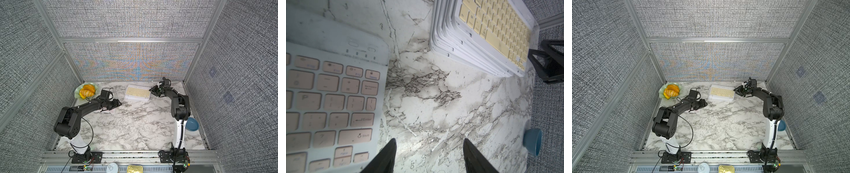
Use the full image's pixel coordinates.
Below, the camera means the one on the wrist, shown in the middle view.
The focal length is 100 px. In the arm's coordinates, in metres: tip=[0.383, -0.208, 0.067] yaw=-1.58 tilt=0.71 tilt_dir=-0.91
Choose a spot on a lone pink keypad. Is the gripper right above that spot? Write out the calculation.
Lone pink keypad: pixel (330, 97)
Going straight down, the gripper lands at: (406, 123)
Offset right in the picture ~ -0.076 m
Offset up in the picture ~ 0.042 m
Picture right, in the arm's axes = (cos(yaw), sin(yaw)) = (cos(-1.58), sin(-1.58)) = (-0.009, -1.000)
Picture up, in the arm's axes = (-sin(yaw), cos(yaw)) = (1.000, -0.009)
Move = offset right * picture right + offset up * picture up = -0.076 * (-0.009, -1.000) + 0.042 * (1.000, -0.009) = (0.043, 0.076) m
Goal = tip + move = (0.383, -0.208) + (0.043, 0.076) = (0.426, -0.132) m
Distance to move = sqrt(0.043**2 + 0.076**2) = 0.087 m
Lined up (within 0.02 m)? 0.087 >= 0.02, so no
